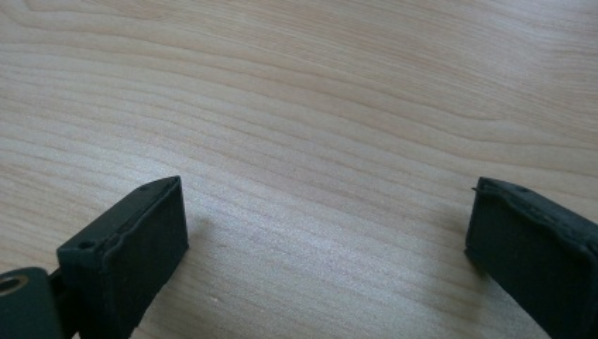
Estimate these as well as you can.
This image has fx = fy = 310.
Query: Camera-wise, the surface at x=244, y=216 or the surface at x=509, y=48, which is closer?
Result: The surface at x=244, y=216.
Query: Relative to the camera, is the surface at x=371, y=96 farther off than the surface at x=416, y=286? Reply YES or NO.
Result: YES.
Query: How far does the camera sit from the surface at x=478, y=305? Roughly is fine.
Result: 4 in.
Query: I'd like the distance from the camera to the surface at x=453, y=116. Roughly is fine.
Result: 5 in.
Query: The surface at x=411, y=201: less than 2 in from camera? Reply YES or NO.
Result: NO.
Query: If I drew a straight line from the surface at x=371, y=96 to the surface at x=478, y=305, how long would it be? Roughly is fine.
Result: 3 in.
